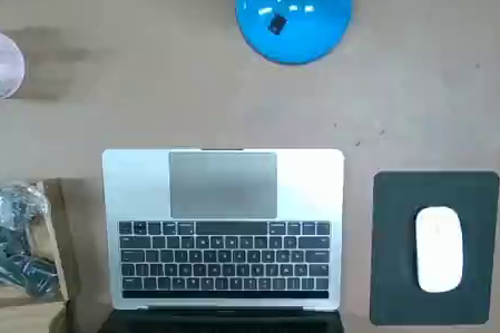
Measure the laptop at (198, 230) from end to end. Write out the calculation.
Physical size ~ 30.5 cm
Edges: (107, 230), (341, 230)
Size in pixels = 341 - 107 = 234 px
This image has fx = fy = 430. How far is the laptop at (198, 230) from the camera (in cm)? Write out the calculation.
Distance = focal length * physical size / size in pixels = 430 * 30.5 / 234 = 56.0 cm
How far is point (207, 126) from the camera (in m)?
0.54
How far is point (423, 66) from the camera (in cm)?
53.2
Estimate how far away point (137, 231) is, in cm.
56.1
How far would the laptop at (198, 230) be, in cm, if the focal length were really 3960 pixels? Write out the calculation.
Distance = focal length * physical size / size in pixels = 3960 * 30.5 / 234 = 516.2 cm
